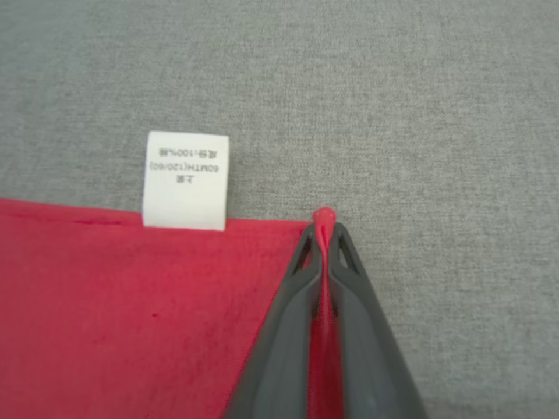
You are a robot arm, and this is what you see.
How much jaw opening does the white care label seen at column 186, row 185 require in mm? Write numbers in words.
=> Twenty-eight millimetres
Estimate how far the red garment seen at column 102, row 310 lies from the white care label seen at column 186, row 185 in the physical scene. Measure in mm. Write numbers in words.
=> Forty-nine millimetres
